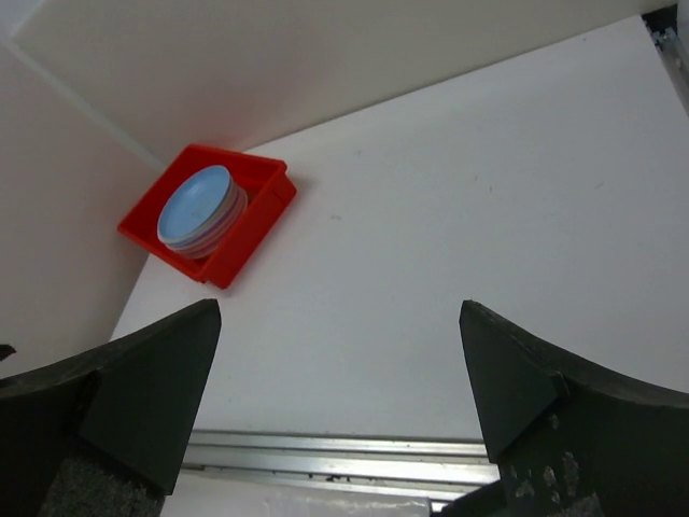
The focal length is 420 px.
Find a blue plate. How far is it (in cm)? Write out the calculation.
Position in the image: (197, 198)
Endpoints: (158, 238), (227, 169)
Apparent size = √((227 - 158)² + (238 - 169)²) = 98 px
Real size ≈ 20.2 cm
Depth = focal length × real size / apparent size = 420 × 20.2 / 98 = 86.6 cm
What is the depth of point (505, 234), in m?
0.60
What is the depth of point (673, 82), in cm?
61.3
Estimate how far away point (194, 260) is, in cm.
90.2
